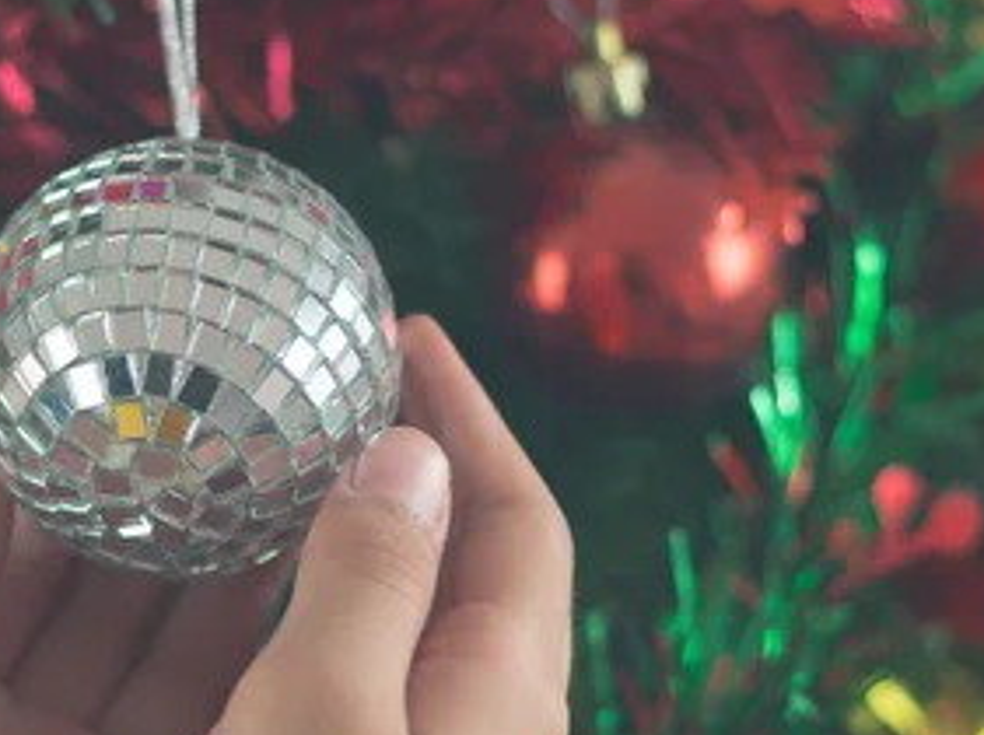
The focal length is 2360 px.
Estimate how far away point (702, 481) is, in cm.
41.7
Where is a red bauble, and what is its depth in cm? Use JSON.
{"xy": [660, 257], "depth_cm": 38.1}
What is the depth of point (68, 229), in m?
0.32
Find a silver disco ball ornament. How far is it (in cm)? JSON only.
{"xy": [180, 355], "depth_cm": 31.2}
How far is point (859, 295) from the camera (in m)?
0.40
